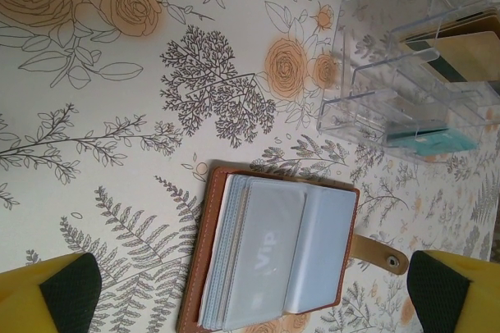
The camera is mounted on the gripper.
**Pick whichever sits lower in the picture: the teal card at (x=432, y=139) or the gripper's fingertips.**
The gripper's fingertips

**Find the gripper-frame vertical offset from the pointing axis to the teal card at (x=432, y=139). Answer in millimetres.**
49 mm down

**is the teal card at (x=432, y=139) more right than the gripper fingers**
Yes

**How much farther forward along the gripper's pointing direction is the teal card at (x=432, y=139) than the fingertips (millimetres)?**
About 201 mm

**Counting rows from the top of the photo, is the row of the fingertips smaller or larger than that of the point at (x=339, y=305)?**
Smaller

